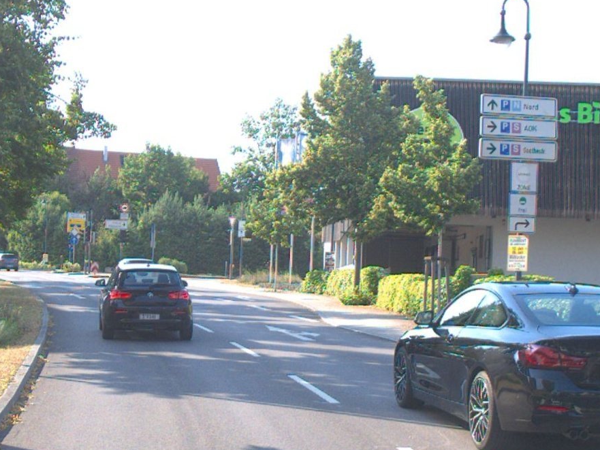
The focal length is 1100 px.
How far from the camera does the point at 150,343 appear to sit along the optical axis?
2035 cm

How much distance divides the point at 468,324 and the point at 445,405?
1.24 meters

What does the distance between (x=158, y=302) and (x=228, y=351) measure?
2.18 metres

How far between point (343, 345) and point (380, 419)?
383 inches

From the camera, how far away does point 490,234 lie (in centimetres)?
5163

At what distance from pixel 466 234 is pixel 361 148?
17481mm

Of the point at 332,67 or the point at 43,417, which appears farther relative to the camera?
the point at 332,67

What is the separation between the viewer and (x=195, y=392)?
12.9 meters

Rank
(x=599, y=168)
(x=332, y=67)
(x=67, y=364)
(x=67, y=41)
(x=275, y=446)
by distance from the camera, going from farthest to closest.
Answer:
(x=599, y=168) > (x=332, y=67) > (x=67, y=41) > (x=67, y=364) > (x=275, y=446)

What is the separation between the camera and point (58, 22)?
23.3 metres

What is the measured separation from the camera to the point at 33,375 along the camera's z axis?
14.4m

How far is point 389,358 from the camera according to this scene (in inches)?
731

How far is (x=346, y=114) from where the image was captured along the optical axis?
37.9 meters

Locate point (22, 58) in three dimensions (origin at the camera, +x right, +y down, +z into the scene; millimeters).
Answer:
(-5700, -3260, 22292)

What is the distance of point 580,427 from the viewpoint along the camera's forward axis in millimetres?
8184

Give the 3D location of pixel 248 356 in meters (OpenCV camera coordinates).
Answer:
(-0.85, 2.05, 17.98)

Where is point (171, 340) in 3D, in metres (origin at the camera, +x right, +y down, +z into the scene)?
(-2.49, 2.14, 21.19)

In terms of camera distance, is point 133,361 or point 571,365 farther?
point 133,361

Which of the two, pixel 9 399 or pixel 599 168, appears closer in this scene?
pixel 9 399

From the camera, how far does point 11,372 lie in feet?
44.6

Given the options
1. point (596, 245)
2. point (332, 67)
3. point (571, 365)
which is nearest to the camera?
point (571, 365)

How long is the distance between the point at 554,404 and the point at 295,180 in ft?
98.4

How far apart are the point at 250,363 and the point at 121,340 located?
511 cm
